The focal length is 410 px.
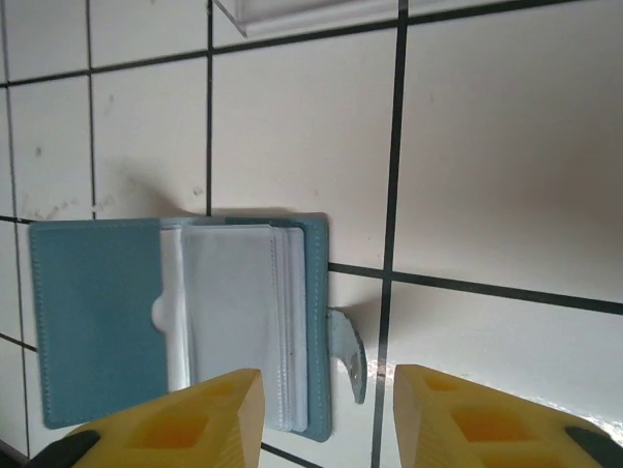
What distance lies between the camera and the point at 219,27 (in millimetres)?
202

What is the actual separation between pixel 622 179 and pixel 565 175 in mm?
16

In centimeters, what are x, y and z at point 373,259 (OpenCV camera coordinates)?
(2.6, 1.1, 17.2)

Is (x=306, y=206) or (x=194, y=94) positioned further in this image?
(x=194, y=94)

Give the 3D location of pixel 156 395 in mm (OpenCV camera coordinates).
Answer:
(-84, 88, 222)

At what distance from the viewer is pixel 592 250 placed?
133mm

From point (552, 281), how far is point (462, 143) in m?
0.06

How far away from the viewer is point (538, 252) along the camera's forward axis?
0.463ft

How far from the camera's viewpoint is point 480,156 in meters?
0.15

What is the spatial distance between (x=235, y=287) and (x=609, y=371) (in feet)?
0.50

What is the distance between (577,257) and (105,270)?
0.21 meters

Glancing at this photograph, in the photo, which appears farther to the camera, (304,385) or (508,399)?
(304,385)

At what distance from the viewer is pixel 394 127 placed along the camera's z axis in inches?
6.40

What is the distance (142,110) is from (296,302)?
0.475ft

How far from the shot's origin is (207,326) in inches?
8.31

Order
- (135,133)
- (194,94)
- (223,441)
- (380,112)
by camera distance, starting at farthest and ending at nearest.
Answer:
(135,133)
(194,94)
(380,112)
(223,441)

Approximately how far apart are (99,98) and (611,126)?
0.862ft

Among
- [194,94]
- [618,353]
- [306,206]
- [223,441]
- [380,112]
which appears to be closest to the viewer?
[223,441]

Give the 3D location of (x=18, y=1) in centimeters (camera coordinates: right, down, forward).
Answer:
(-20.4, -16.1, 28.7)

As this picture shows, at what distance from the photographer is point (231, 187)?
20.7 centimetres

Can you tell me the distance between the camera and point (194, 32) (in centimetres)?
21.0

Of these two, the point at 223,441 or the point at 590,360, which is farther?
the point at 590,360

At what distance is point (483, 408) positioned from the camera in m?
0.07
